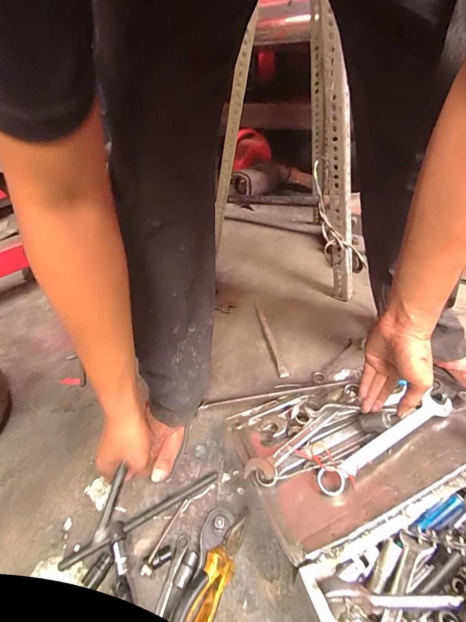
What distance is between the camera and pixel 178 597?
41.4 cm

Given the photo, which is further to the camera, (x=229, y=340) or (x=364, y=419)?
(x=229, y=340)

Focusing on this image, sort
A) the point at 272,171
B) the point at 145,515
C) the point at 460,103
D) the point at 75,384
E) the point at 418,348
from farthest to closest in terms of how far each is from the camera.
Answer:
the point at 272,171 → the point at 75,384 → the point at 145,515 → the point at 418,348 → the point at 460,103

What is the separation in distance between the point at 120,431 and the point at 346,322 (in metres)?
0.601

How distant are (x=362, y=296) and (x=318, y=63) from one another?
61.2cm

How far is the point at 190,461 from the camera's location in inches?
21.60

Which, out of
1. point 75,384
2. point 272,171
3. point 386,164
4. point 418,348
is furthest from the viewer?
point 272,171

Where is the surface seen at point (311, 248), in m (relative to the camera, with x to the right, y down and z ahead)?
(0.270, -0.215, 1.058)

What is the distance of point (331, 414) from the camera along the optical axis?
512mm

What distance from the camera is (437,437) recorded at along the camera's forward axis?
473 millimetres

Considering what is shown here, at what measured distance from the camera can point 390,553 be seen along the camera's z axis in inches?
15.98

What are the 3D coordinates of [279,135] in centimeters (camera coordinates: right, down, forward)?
(22.0, -82.4, 144.6)

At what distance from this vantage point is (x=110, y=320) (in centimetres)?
31.0

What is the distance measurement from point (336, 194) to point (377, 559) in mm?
674

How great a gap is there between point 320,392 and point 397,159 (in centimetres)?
42.5

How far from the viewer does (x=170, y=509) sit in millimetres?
489

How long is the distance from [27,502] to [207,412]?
1.091ft

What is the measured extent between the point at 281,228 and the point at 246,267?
317 mm

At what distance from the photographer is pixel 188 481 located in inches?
20.61

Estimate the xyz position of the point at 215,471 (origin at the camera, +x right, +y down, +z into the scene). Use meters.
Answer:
(-0.031, 0.279, 0.532)

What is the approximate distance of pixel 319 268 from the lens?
3.106 feet

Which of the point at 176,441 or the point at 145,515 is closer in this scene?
the point at 145,515

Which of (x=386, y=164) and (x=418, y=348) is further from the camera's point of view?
(x=386, y=164)
